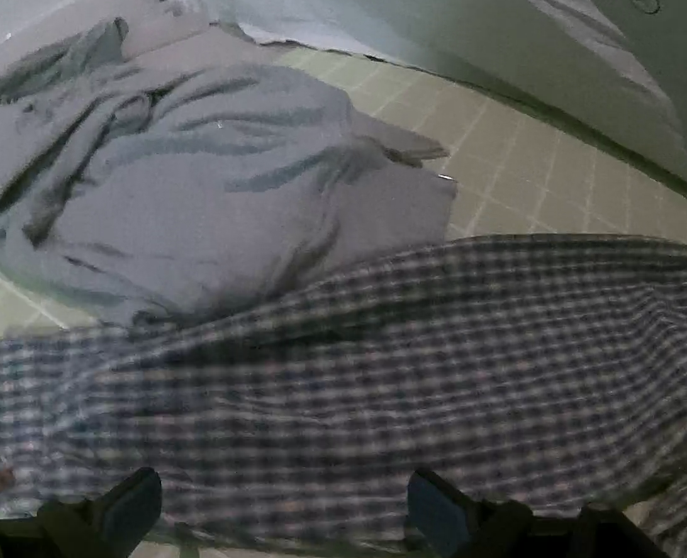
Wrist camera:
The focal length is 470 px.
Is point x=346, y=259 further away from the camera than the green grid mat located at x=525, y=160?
Nope.
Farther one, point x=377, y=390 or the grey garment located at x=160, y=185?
I think the grey garment located at x=160, y=185.
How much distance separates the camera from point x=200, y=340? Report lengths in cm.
About 21 centimeters from the camera.
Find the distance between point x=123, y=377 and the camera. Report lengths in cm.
Its depth is about 20 centimeters.
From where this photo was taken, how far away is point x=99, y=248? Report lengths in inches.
Roughly 10 inches.
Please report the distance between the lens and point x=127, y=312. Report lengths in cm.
The depth is 22 centimeters.
